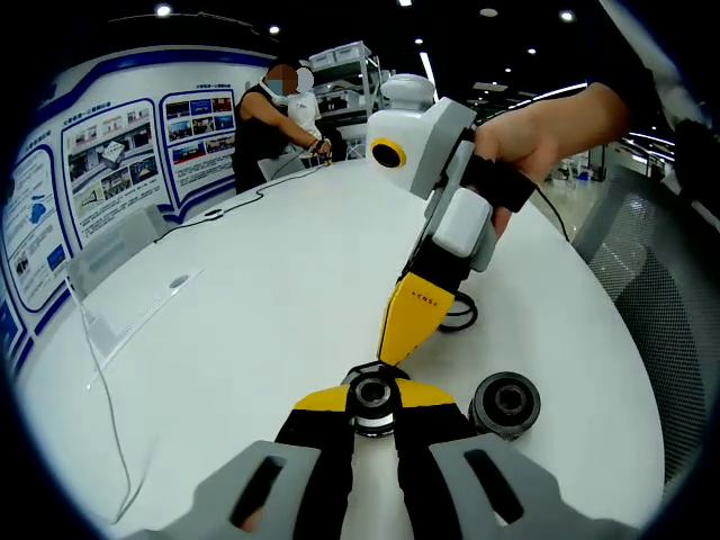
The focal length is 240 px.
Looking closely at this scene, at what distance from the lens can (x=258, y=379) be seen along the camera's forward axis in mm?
154

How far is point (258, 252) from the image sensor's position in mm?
350

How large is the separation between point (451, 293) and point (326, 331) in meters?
0.116

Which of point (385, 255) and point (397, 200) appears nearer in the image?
point (385, 255)

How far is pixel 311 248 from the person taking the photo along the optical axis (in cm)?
33.4

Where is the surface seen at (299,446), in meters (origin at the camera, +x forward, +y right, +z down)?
(0.056, -0.021, 0.051)

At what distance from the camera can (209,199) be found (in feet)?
6.077

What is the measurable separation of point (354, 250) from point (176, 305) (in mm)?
266

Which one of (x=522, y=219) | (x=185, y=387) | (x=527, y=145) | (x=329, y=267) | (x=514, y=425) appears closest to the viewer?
(x=514, y=425)

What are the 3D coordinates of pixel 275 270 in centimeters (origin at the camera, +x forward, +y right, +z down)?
(29.2, -12.0, -0.8)

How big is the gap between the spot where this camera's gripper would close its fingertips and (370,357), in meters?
0.050

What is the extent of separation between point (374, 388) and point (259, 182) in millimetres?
1460

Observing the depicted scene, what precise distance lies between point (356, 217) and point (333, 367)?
313mm

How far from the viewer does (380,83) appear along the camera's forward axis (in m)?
2.216

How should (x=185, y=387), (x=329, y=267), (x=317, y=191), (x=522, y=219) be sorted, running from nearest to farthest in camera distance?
(x=185, y=387), (x=329, y=267), (x=522, y=219), (x=317, y=191)

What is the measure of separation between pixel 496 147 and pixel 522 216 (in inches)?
12.67

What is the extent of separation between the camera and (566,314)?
0.163 meters

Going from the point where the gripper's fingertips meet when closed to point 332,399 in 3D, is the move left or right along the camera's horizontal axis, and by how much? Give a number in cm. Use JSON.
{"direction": "left", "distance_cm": 1.8}

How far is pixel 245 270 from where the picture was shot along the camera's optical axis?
0.996ft

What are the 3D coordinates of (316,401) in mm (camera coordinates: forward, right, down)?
(87, -21, 51)

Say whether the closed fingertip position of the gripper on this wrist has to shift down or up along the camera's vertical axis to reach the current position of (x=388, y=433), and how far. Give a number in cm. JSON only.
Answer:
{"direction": "down", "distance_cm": 2.6}

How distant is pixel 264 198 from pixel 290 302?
0.653 meters

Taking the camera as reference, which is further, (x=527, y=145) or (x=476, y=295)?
(x=476, y=295)

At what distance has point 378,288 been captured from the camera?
23.5cm

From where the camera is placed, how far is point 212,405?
5.16 inches

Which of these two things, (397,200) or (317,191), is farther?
(317,191)

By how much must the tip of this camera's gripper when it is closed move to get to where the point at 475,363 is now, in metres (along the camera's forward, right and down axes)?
(0.031, 0.071, 0.002)
